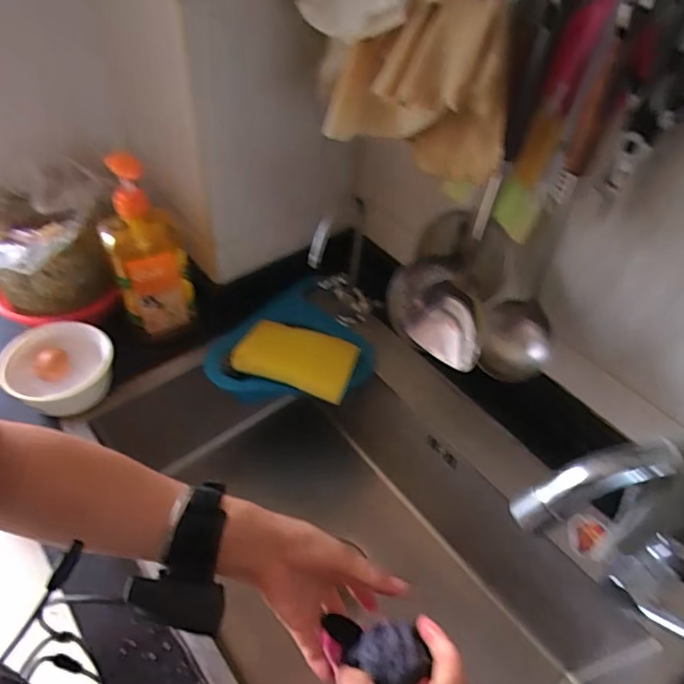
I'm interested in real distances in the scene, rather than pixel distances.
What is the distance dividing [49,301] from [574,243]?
0.663 metres

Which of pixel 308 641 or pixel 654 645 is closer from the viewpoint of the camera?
pixel 308 641

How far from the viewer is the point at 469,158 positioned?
49.6cm

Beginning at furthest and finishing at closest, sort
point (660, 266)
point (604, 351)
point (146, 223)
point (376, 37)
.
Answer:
1. point (146, 223)
2. point (604, 351)
3. point (660, 266)
4. point (376, 37)

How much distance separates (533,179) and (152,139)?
0.613 metres

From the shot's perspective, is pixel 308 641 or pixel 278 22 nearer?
pixel 308 641

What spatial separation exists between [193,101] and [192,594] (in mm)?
643

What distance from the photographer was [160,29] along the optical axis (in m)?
0.665

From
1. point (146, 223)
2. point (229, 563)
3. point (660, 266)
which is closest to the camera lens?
point (229, 563)

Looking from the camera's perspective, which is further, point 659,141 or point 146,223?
point 146,223

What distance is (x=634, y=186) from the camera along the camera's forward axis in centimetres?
47.9

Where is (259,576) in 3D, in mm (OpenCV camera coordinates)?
(-65, 184, 417)

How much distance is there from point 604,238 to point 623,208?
0.039 metres

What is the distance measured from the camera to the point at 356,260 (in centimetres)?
92.4

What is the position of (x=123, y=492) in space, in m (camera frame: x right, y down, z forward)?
(-0.162, 0.111, 0.393)

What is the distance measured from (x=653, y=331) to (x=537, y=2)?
1.150 feet

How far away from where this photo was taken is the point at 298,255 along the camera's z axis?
2.796 feet

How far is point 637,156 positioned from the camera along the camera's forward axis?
0.453 m

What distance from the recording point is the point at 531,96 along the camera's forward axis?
0.449 m

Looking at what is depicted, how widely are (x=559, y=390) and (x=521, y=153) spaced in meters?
0.309

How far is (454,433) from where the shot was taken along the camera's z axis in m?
0.736

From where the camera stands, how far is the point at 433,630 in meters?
0.389

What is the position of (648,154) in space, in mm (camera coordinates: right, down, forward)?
(258, -159, 448)
